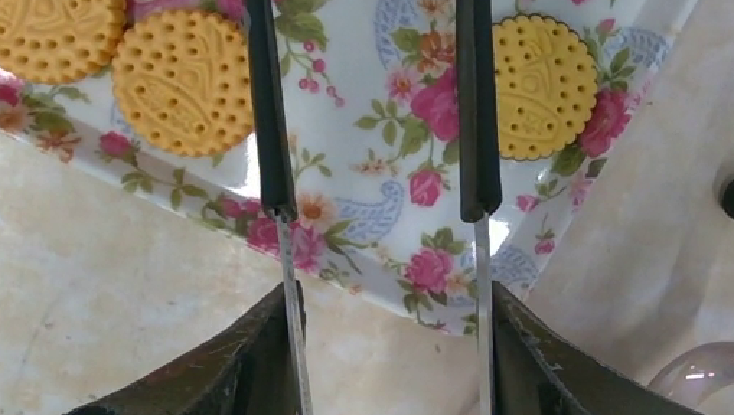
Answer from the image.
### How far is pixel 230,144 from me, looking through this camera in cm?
Looks like 20.8 centimeters.

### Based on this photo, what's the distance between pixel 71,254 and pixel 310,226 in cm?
Looks like 8.6 centimeters.

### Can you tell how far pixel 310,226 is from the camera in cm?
It's 22.6 centimeters away.

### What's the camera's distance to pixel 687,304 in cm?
Around 23.9 centimeters.

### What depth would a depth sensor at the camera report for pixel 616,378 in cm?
Approximately 8.8 centimeters.

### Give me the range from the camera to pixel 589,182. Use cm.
Around 20.9 centimeters.

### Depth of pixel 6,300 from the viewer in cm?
Estimated at 23.3 centimeters.

